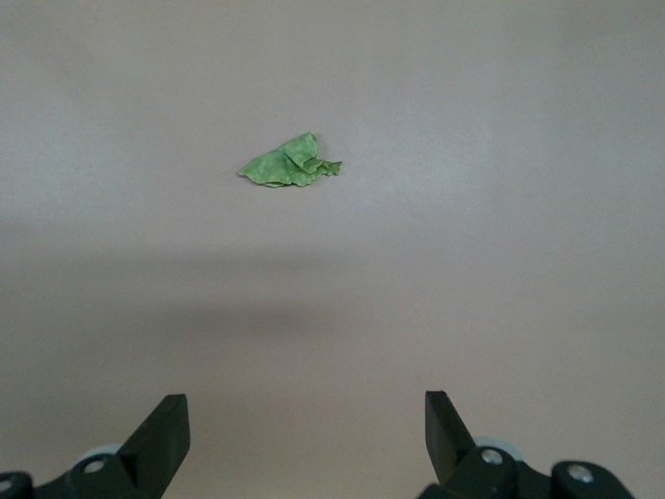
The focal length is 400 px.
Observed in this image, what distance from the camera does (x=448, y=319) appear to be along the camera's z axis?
1.954 feet

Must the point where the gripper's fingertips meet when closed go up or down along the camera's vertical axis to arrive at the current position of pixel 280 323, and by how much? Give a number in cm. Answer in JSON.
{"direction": "down", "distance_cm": 4.9}

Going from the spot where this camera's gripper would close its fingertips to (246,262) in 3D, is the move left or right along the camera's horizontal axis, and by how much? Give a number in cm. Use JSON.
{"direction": "left", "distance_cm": 11.9}

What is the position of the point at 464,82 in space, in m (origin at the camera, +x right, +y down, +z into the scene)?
(0.181, -0.235, 0.556)

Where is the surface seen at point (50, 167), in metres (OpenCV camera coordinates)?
(-0.418, -0.122, 0.584)

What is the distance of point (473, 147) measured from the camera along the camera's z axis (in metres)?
0.566

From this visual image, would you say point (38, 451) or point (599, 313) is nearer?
point (599, 313)

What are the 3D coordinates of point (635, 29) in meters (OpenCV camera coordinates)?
(0.408, -0.301, 0.543)

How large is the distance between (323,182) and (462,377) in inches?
14.12

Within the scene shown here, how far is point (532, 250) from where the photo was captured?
0.581 meters

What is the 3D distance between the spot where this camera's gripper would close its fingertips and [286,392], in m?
0.481

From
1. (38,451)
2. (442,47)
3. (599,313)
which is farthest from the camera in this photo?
(38,451)

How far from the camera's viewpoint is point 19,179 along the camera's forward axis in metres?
0.587

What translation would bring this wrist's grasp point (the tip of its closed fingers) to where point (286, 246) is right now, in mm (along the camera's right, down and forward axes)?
(-60, -66, 426)

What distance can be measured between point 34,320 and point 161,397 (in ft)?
0.744

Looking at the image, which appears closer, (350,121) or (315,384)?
(350,121)

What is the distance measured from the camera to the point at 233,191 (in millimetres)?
582

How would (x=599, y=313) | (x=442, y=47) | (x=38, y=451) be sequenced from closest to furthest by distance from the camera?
(x=442, y=47) → (x=599, y=313) → (x=38, y=451)

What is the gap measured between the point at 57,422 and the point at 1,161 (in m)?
0.407

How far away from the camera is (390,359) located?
60.5 cm

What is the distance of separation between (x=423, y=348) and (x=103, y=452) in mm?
535

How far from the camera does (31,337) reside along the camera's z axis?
614mm

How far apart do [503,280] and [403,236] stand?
0.160 m

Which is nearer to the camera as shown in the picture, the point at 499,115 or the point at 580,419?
the point at 499,115

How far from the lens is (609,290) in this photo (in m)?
0.584

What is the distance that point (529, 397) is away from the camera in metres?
0.606

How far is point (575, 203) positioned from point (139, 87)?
0.643 metres
